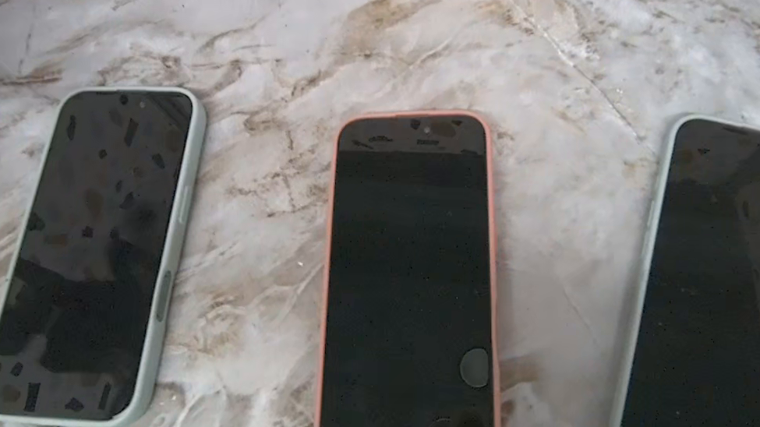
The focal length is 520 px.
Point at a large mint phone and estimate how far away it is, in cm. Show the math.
Position in the image: (83, 314)
Opposite edges: (59, 424), (128, 89)
Apparent span = √((128 - 59)² + (424 - 89)²) = 342 px
Physical span ≈ 14.7 cm
Distance = focal length × physical span / apparent span = 520 × 14.7 / 342 = 22.4 cm
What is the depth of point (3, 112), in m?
0.273
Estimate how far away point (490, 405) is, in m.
0.204
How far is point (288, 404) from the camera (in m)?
0.219
